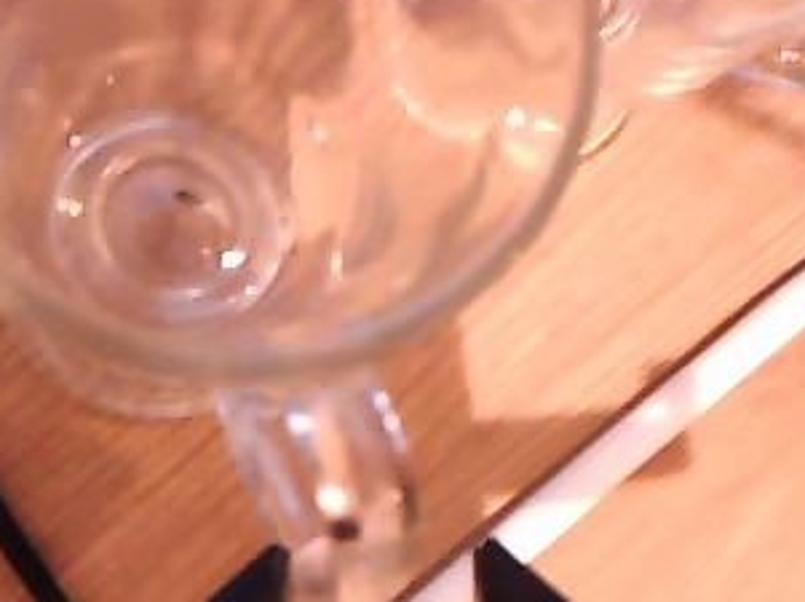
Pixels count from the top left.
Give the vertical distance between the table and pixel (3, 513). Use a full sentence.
Pixel (3, 513) is 0.0 in above the table.
